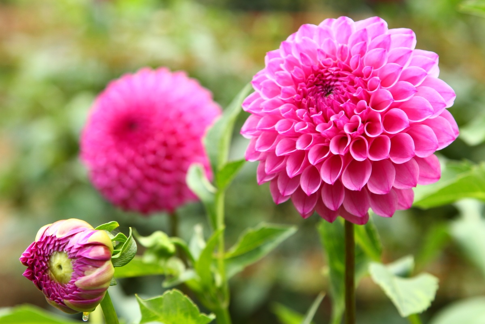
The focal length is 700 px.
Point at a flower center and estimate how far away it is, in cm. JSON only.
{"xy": [60, 267], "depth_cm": 28.8}
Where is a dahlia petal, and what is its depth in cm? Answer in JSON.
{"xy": [381, 177], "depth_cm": 30.6}
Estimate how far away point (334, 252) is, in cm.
39.6
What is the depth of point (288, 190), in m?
0.316
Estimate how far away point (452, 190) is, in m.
0.367
